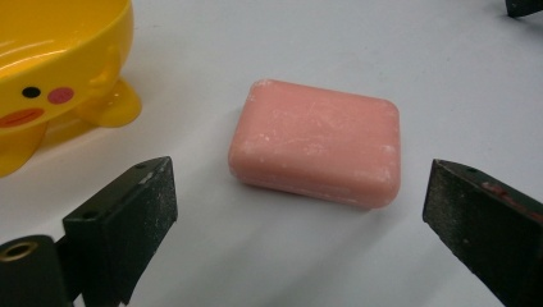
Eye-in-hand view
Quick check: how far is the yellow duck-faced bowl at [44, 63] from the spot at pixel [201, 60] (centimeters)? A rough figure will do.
10 cm

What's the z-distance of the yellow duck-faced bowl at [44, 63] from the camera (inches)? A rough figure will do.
4 in

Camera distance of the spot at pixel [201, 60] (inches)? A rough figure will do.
7 in

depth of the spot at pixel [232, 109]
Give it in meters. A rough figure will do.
0.17 m

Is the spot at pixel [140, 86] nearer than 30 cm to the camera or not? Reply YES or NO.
YES

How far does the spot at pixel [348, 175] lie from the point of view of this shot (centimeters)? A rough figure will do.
12 cm

